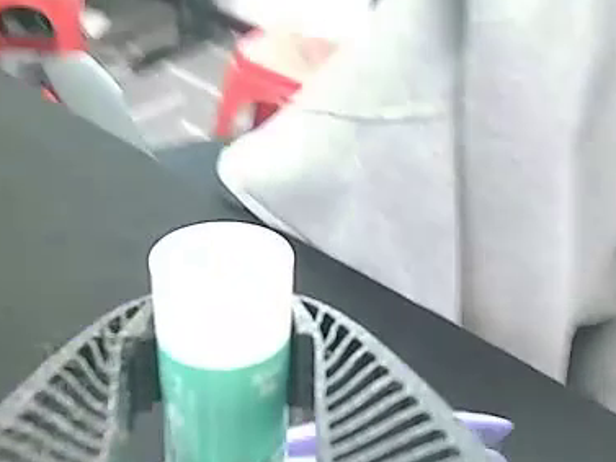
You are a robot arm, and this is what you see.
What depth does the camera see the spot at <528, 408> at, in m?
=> 0.479 m
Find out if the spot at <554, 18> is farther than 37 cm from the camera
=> Yes
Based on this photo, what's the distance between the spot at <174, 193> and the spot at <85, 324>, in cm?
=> 15.0 cm
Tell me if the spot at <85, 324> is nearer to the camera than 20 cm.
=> No
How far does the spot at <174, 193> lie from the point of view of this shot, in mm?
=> 577 mm
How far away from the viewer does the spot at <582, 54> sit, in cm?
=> 49.3 cm
